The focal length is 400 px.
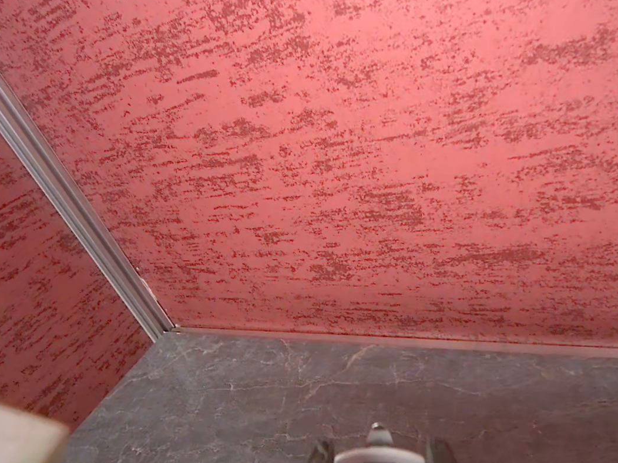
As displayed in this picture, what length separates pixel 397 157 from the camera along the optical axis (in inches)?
16.59

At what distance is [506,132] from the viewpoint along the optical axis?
35.4 cm

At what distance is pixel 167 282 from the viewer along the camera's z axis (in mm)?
776

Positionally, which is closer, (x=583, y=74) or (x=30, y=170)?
(x=583, y=74)

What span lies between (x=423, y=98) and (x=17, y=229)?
0.639 meters

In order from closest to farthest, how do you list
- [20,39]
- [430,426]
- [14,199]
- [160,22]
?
[430,426] < [160,22] < [20,39] < [14,199]

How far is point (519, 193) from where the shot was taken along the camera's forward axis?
14.89 inches

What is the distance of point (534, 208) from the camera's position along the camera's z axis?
1.241 ft

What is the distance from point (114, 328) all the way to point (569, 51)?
31.77 inches

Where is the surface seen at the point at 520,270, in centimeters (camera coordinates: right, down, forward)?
(24.7, 4.2, 42.4)

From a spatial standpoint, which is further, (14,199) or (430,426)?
(14,199)

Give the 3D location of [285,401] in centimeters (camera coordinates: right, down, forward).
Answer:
(-2.7, 21.8, 54.7)

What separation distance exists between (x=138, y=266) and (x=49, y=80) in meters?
0.311

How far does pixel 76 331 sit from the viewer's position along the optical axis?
73.9 cm

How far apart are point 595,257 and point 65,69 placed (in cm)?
68.6

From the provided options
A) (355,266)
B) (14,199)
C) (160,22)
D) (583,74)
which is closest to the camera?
(583,74)

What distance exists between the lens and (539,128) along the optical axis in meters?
0.337

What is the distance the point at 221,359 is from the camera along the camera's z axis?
2.230ft

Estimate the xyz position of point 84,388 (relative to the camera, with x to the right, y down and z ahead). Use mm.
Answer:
(-374, 252, 740)

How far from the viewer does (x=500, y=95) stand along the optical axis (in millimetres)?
340

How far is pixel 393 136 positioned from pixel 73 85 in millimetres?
448

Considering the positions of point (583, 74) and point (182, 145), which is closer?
point (583, 74)

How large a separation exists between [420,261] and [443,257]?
3.1 cm
